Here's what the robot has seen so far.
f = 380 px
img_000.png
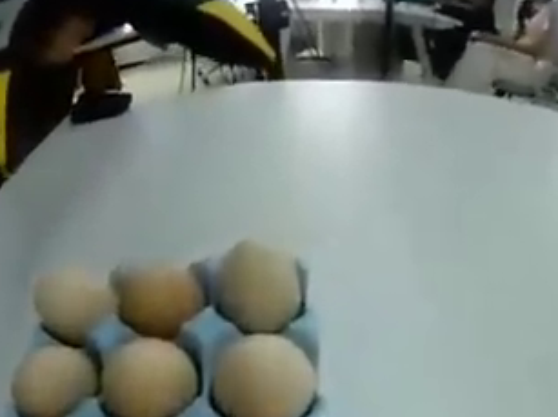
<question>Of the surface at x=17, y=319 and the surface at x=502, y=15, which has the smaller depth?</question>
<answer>The surface at x=17, y=319.</answer>
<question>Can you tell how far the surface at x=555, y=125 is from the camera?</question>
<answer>19.3 in.</answer>
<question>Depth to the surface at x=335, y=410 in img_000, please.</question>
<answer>6.1 in.</answer>
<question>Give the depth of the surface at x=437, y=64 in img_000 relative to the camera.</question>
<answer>76.0 in.</answer>
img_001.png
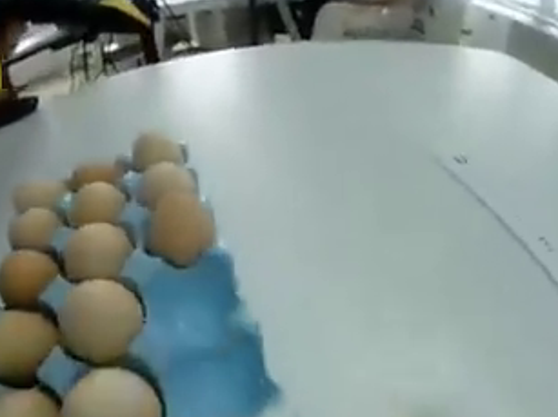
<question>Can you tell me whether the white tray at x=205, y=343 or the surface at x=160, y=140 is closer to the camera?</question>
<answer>The white tray at x=205, y=343.</answer>
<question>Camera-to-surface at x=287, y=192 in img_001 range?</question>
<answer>11.5 in.</answer>
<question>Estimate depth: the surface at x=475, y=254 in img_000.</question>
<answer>9.5 in.</answer>
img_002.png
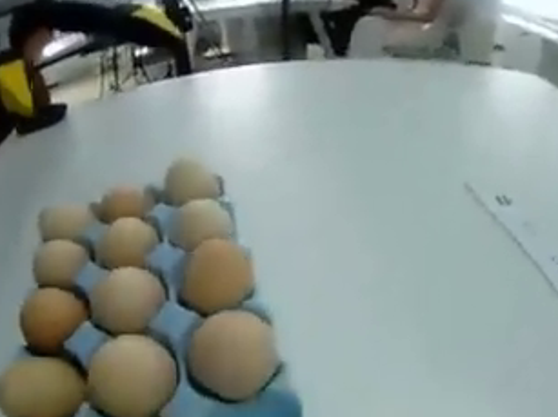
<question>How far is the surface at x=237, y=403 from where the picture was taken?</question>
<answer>5.8 in.</answer>
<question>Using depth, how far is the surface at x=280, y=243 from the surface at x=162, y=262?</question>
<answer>3.6 in.</answer>
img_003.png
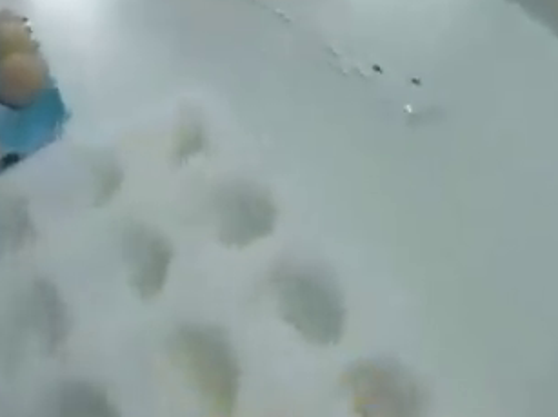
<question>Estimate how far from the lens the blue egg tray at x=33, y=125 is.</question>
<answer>7.8 in.</answer>
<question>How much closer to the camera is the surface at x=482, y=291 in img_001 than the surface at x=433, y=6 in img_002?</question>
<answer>61.8 in.</answer>
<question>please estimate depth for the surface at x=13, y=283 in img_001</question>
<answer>6.6 in.</answer>
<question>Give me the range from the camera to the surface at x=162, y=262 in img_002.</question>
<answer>8.1 in.</answer>
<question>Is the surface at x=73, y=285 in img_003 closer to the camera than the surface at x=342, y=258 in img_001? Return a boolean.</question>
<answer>True</answer>
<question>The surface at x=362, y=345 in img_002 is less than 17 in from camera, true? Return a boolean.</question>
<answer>True</answer>
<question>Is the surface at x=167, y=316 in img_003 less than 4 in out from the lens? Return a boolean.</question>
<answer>False</answer>
